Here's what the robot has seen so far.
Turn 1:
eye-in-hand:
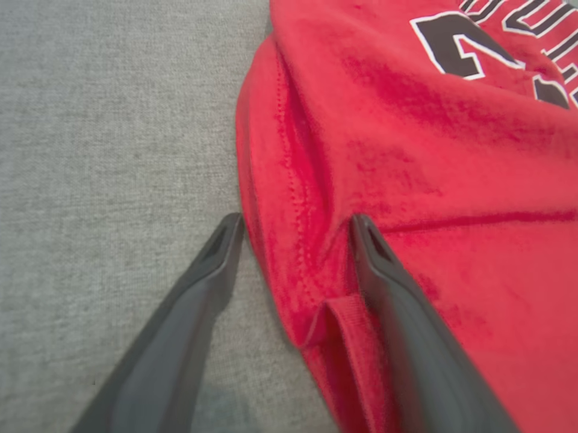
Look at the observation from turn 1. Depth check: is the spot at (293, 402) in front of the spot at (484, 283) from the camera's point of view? Yes
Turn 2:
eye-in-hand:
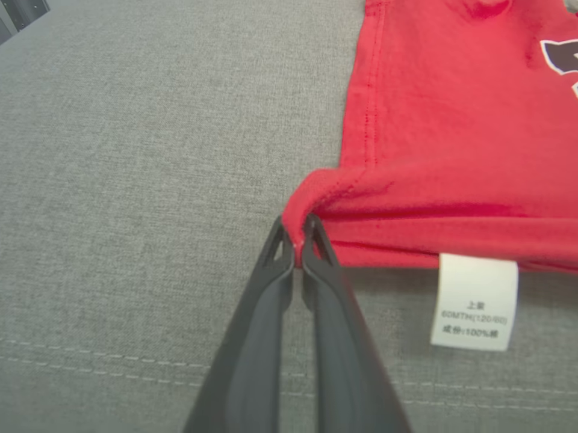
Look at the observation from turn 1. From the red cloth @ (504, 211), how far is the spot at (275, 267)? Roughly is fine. 9cm
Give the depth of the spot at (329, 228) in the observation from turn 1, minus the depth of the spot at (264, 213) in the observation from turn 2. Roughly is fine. -4cm
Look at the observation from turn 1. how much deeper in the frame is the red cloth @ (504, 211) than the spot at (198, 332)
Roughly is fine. 4cm
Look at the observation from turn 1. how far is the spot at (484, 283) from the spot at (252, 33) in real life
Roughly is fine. 16cm
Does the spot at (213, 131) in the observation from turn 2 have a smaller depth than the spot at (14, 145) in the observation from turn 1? No
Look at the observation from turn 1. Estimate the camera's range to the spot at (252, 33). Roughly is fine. 16cm
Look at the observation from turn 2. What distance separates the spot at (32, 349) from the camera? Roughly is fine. 11cm
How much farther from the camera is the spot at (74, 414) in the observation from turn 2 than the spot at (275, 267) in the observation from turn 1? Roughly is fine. 2cm
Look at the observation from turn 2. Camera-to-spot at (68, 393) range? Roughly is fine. 11cm
